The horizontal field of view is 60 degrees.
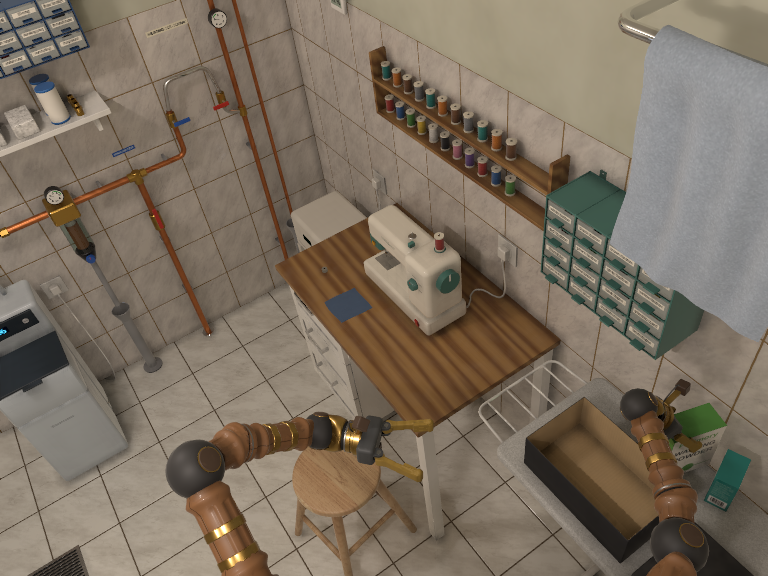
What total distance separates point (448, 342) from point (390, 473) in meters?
0.804

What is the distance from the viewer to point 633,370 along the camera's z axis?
182.4 cm

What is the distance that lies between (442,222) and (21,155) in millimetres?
1524

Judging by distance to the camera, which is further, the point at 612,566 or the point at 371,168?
the point at 371,168

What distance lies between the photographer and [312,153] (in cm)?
310.7

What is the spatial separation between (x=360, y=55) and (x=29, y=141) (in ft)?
3.748

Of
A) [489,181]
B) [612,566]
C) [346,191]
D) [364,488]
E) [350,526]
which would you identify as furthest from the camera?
[346,191]

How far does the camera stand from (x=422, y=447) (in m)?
1.991

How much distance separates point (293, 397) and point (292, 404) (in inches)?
1.46

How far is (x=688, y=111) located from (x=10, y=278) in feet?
8.390

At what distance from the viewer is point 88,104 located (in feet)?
7.669

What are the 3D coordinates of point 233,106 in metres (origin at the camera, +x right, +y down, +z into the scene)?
(-0.619, -0.746, 2.748)

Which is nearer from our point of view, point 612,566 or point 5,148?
point 612,566

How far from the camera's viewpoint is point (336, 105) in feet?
8.811

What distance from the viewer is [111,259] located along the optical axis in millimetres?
2828

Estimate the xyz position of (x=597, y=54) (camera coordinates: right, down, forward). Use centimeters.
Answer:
(44.8, -49.0, 140.2)

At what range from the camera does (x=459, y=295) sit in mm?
2087

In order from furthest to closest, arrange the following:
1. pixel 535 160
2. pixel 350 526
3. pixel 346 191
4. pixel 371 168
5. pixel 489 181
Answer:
pixel 346 191 > pixel 371 168 > pixel 350 526 > pixel 489 181 > pixel 535 160

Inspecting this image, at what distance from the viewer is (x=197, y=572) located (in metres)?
2.460

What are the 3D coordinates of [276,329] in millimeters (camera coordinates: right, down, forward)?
(-524, 202, 3260)

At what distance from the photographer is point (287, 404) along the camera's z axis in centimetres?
294.1

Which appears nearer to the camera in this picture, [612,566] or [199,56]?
[612,566]

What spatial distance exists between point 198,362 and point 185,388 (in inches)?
5.95
